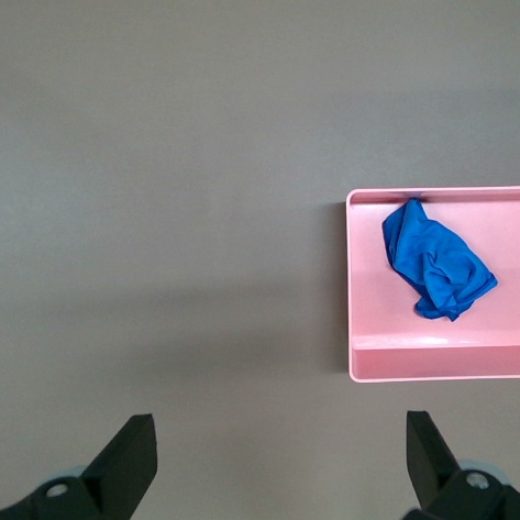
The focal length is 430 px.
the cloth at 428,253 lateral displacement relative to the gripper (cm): right 17.4
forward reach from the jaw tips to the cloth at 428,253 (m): 0.411
